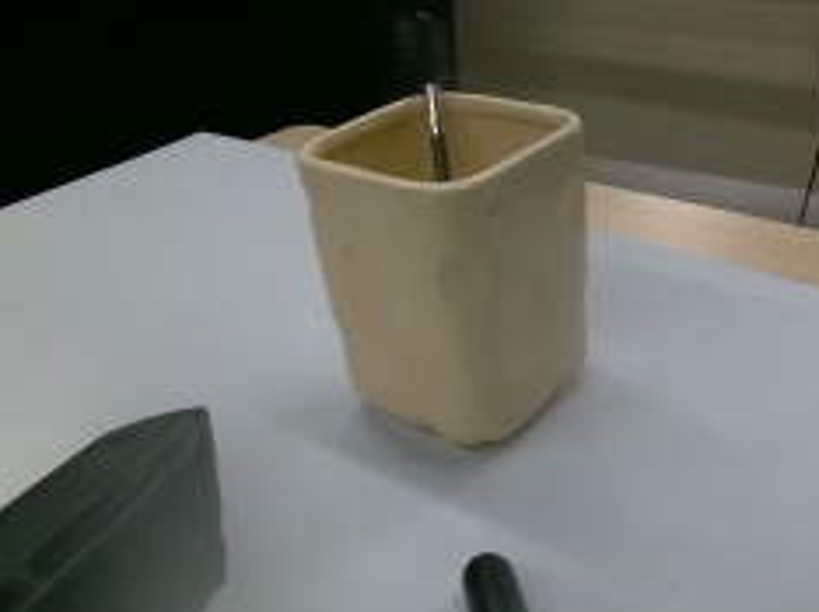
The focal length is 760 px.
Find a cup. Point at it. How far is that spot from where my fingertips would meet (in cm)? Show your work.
Where the fingertips would meet: pixel (573, 427), depth ≈ 11.2 cm
Cup: pixel (456, 253), depth ≈ 23.6 cm
Ahead = object depth − fingertip depth = 23.6 − 11.2 = 12.4 cm
Right of the fingertips ≈ -2.6 cm
Down from the fingertips ≈ -4.7 cm
Distance = √(ahead² + right² + down²) = √(12.4² + (-2.6)² + (-4.7)²) = 13.5 cm
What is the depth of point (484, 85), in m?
1.749
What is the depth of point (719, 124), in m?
1.477
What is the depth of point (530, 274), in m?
0.261
